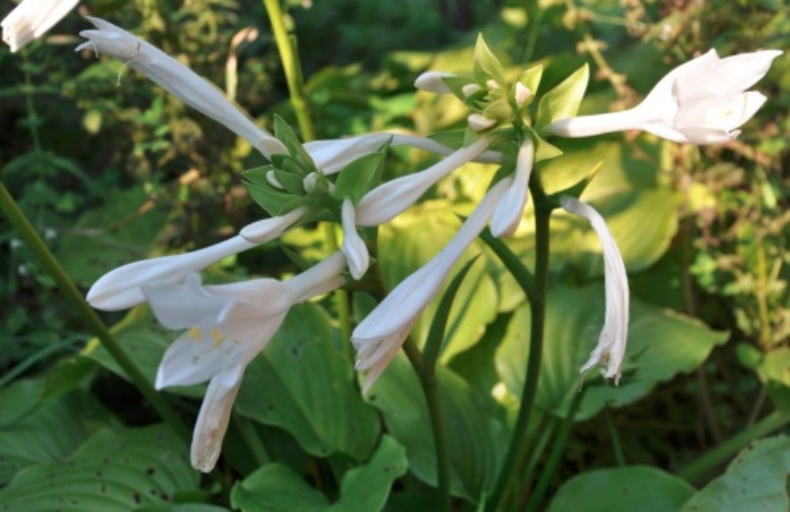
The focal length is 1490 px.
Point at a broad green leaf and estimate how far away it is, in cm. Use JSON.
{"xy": [579, 338], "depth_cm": 92.9}
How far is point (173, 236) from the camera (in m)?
1.054
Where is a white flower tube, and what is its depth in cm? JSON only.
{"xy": [688, 101], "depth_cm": 60.3}
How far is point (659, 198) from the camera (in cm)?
105.0
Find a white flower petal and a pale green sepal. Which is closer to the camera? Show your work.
White flower petal: pixel (416, 294), depth: about 59.5 cm
Pale green sepal: pixel (563, 98), depth: about 65.9 cm
Compare the depths: 59.5 < 65.9
Closer: white flower petal
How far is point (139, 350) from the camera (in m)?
0.878
